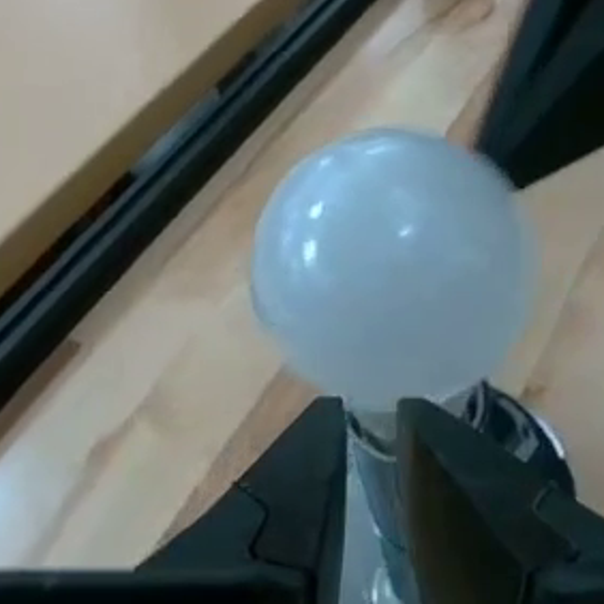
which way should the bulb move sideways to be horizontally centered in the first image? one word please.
left
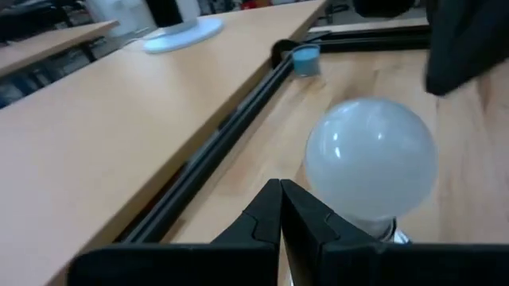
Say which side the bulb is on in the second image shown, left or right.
right
